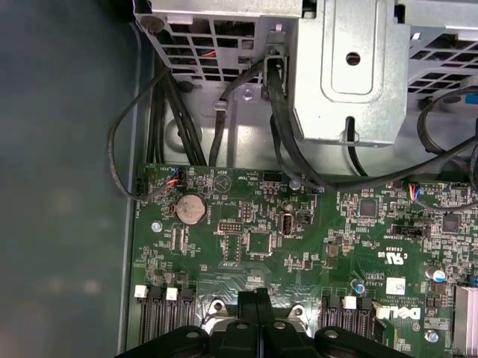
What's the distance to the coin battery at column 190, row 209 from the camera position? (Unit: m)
0.201 metres

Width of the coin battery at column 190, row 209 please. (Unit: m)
0.022 metres

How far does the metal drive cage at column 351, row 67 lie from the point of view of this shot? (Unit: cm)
12.5 centimetres

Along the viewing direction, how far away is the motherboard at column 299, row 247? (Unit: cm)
20.6 centimetres

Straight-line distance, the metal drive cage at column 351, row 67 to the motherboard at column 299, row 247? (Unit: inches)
4.9 inches

